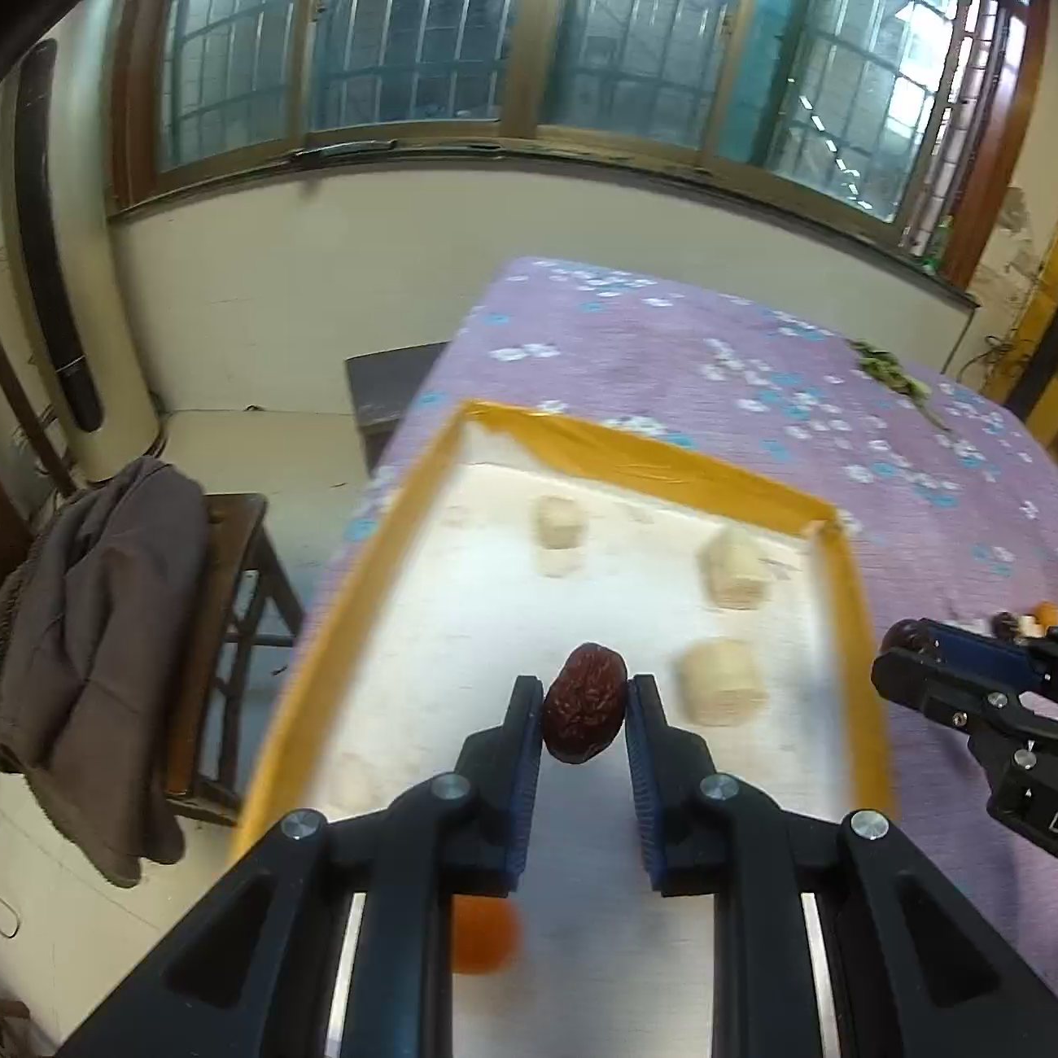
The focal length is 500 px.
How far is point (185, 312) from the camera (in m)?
1.08
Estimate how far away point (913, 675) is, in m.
0.13
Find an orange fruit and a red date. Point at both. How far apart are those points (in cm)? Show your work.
Orange fruit: at (487, 927), depth ≈ 12.1 cm
Red date: at (582, 714), depth ≈ 10.7 cm
Gap in the image plane ≈ 8.3 cm
Depth gap = 12.1 − 10.7 = 1.4 cm
Total distance = √(gap in the image plane² + depth gap²) = √(8.3² + 1.4²) = 8.4 cm
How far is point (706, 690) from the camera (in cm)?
19.4
